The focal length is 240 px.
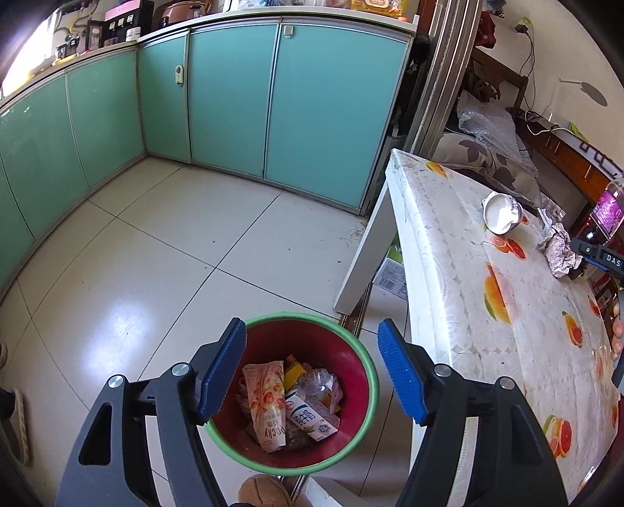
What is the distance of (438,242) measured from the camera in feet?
0.649

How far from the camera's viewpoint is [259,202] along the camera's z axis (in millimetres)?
923

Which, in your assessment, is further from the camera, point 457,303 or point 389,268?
point 389,268

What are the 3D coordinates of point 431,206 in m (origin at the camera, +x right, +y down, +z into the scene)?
(0.132, -0.062, 0.237)

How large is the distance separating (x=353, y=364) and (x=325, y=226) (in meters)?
0.621

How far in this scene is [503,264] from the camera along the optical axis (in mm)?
203

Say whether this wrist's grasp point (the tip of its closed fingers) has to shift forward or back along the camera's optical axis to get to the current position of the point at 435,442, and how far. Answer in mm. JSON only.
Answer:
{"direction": "back", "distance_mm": 87}

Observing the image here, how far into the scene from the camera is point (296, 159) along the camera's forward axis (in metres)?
0.860

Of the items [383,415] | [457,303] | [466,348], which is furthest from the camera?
[383,415]

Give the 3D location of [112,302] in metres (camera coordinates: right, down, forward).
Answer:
(-0.611, 0.121, 0.533)

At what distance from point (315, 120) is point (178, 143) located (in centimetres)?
73.1

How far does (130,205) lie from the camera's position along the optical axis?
810 millimetres

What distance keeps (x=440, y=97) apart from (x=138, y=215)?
3.545 feet

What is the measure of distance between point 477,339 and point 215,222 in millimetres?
852

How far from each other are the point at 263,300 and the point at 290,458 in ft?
1.403

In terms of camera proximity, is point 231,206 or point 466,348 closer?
point 466,348

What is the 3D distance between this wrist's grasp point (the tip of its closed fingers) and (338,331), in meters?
0.221

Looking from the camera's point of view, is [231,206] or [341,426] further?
[231,206]

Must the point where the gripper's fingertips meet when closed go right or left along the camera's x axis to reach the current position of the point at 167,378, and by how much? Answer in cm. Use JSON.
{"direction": "left", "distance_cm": 5.0}

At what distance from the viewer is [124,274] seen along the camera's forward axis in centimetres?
60.3

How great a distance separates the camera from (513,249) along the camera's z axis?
0.229m

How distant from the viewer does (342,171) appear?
0.833m

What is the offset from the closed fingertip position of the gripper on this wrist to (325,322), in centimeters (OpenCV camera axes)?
(2.0, 5.4, 21.9)

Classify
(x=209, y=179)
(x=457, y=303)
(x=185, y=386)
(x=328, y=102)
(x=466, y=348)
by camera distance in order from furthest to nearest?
(x=209, y=179)
(x=328, y=102)
(x=457, y=303)
(x=466, y=348)
(x=185, y=386)

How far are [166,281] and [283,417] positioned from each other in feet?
1.731

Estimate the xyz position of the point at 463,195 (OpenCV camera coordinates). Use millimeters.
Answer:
(217, -97, 285)

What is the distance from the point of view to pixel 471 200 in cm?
28.2
